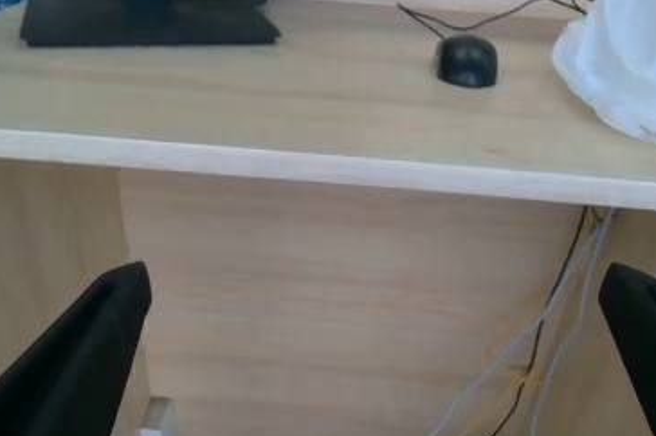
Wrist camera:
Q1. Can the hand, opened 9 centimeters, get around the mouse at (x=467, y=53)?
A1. Yep

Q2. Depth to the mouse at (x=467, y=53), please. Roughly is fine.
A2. 52 centimeters

